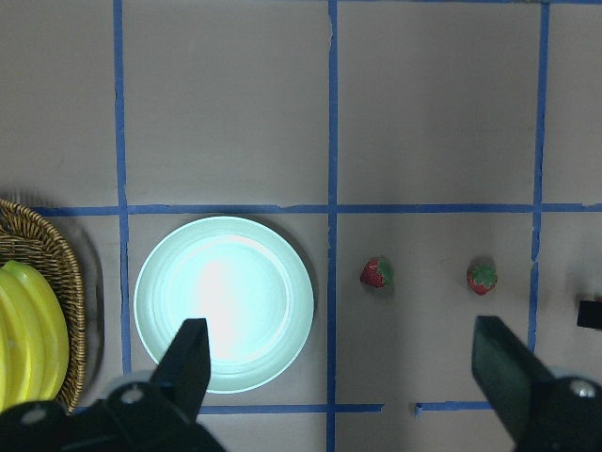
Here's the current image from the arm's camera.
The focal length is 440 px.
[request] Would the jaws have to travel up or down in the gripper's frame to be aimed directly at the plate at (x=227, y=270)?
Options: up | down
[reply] down
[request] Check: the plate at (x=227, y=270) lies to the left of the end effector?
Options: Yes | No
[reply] Yes
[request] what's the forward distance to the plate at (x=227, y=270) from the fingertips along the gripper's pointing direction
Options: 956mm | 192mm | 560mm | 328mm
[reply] 328mm
